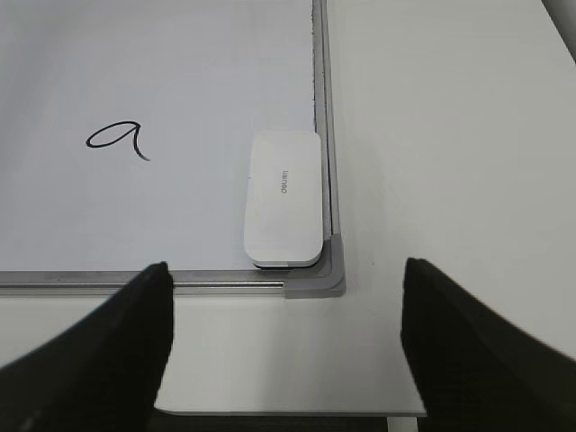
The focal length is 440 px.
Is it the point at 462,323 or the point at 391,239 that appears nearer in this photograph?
the point at 462,323

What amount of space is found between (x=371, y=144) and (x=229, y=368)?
0.766ft

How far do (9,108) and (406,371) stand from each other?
472 mm

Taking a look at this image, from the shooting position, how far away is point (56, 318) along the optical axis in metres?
0.343

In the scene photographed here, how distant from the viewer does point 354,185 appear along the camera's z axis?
0.391 metres

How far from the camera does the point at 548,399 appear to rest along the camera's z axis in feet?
0.202

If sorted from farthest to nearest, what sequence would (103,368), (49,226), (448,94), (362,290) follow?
1. (448,94)
2. (49,226)
3. (362,290)
4. (103,368)

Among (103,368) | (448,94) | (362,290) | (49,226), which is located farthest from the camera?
(448,94)

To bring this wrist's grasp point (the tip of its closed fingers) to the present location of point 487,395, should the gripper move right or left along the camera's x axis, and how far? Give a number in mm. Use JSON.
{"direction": "right", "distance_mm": 34}

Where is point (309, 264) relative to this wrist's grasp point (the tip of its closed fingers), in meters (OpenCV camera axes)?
(0.015, 0.022, 0.204)

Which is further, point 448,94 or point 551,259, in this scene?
point 448,94

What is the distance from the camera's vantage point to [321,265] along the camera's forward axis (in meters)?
0.334

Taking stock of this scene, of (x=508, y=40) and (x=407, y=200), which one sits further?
(x=508, y=40)

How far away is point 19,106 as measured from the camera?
0.479 metres

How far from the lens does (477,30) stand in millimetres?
504

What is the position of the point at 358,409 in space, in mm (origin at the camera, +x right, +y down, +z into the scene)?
(45, 137, 290)

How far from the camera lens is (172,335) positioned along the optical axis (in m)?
0.119

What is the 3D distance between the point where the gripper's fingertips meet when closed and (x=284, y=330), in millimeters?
214

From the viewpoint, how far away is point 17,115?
1.548 feet

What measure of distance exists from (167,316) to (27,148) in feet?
1.339

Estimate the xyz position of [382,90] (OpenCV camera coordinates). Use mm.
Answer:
(96, -113, 460)

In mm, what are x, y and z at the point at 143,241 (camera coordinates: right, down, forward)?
(-123, 35, 371)

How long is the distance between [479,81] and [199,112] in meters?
0.289

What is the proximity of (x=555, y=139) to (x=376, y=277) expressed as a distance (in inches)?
8.59

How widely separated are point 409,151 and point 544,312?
0.560 ft

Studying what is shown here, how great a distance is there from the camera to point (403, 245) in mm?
354

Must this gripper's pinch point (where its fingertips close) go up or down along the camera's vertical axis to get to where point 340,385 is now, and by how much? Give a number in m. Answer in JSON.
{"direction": "down", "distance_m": 0.100}
